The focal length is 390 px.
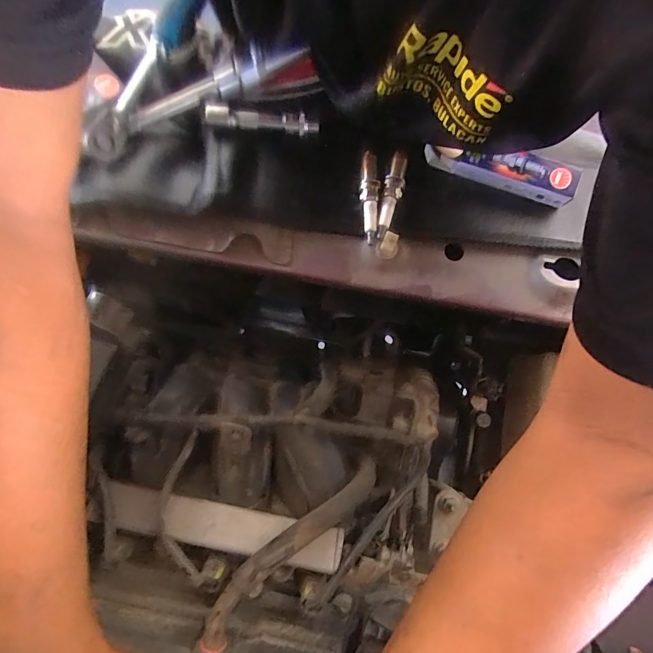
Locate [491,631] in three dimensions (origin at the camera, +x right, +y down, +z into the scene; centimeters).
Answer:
(8.1, 15.0, 19.3)

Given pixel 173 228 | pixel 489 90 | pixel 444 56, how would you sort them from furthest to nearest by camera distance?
pixel 173 228 → pixel 444 56 → pixel 489 90

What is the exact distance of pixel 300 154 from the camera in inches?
16.09

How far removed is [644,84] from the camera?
0.187m

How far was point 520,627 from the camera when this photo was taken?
190 millimetres

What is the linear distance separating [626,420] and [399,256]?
190 mm

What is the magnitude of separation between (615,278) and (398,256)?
162mm

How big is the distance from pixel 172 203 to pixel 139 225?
0.106 ft

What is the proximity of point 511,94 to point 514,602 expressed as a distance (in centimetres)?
25.8

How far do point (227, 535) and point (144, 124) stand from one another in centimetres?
35.2

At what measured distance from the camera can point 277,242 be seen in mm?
325

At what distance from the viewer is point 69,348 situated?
0.722 feet

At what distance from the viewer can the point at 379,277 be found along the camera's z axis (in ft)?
1.066

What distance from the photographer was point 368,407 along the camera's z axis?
42.1 centimetres

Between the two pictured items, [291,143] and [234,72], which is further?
[291,143]

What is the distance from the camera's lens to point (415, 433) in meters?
0.378

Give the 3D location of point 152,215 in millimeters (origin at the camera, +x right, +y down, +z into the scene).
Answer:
(-140, -89, 315)

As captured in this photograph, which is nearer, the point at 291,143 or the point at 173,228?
the point at 173,228

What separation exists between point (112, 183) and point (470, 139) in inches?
10.65

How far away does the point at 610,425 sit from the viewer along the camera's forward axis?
0.195m

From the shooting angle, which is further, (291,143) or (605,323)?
(291,143)

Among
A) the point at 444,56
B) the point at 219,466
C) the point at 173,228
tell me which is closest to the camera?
the point at 444,56

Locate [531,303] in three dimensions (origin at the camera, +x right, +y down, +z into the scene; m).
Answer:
(0.167, -0.019, 0.319)
